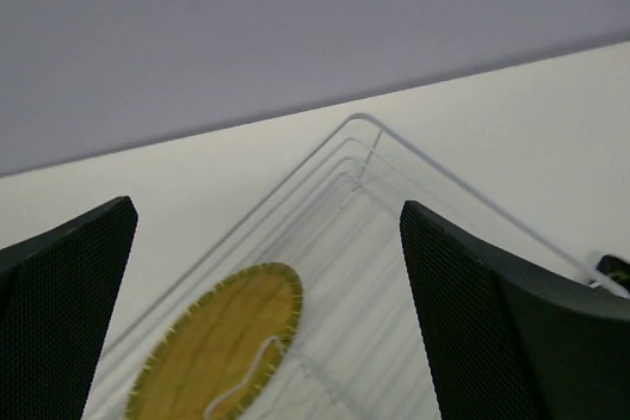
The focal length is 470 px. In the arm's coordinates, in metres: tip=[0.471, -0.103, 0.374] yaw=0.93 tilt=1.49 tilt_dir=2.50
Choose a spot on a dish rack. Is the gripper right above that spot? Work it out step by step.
Dish rack: pixel (352, 374)
Where the gripper would land: (254, 375)
Offset right in the image ≈ 0.096 m
Offset up in the image ≈ 0.010 m
Image right, in the arm's axes = (cos(yaw), sin(yaw)) = (cos(0.93), sin(0.93)) = (0.598, 0.802)
Image up, in the arm's axes = (-sin(yaw), cos(yaw)) = (-0.802, 0.598)
Move = offset right * image right + offset up * image up = 0.096 * (0.598, 0.802) + 0.010 * (-0.802, 0.598) = (0.049, 0.083) m
New position = tip + move = (0.471, -0.103) + (0.049, 0.083) = (0.520, -0.020) m
Length of the move = sqrt(0.049^2 + 0.083^2) = 0.096 m
Lined up (within 0.02 m)? 0.096 >= 0.02, so no
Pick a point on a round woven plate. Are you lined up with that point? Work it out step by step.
Round woven plate: pixel (204, 357)
Where the gripper would land: (254, 375)
Offset right in the image ≈ -0.040 m
Offset up in the image ≈ 0.005 m
Image right, in the arm's axes = (cos(yaw), sin(yaw)) = (cos(0.93), sin(0.93)) = (0.598, 0.802)
Image up, in the arm's axes = (-sin(yaw), cos(yaw)) = (-0.802, 0.598)
Move = offset right * image right + offset up * image up = -0.040 * (0.598, 0.802) + 0.005 * (-0.802, 0.598) = (-0.028, -0.029) m
New position = tip + move = (0.471, -0.103) + (-0.028, -0.029) = (0.443, -0.132) m
Length of the move = sqrt((-0.028)^2 + (-0.029)^2) = 0.040 m
Lined up (within 0.02 m)? 0.040 >= 0.02, so no
